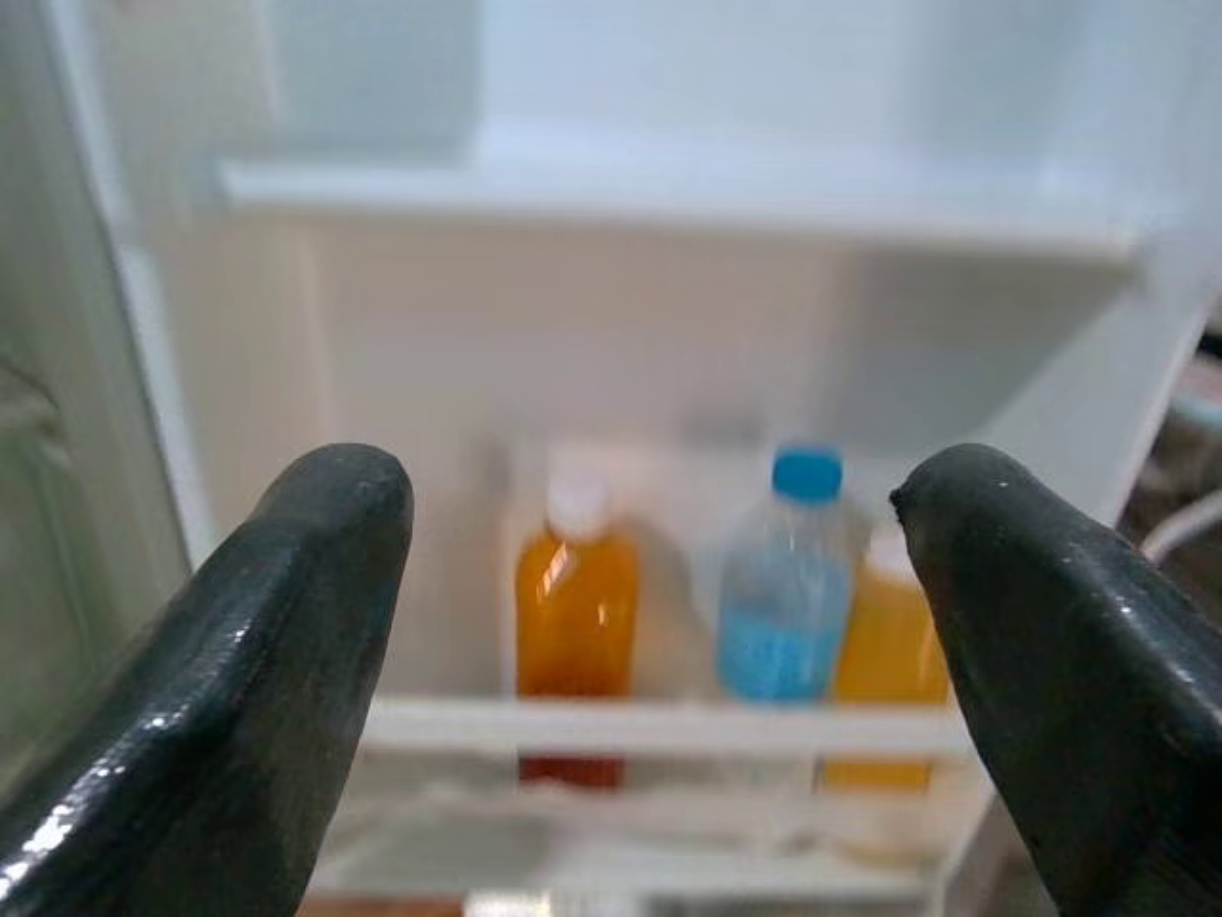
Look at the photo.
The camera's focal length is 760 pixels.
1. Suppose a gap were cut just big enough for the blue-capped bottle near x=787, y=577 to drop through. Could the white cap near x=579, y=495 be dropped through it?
yes
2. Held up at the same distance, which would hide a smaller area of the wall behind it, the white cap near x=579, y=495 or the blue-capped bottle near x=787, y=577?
the white cap
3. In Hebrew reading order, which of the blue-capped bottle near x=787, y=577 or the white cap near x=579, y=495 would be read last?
the white cap
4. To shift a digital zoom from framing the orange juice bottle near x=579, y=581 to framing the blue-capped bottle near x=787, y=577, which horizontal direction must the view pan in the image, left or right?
right
